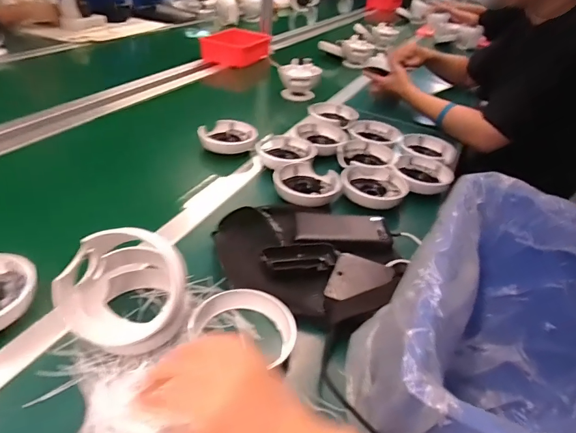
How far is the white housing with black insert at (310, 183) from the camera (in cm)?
73.0
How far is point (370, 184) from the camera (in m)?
0.723
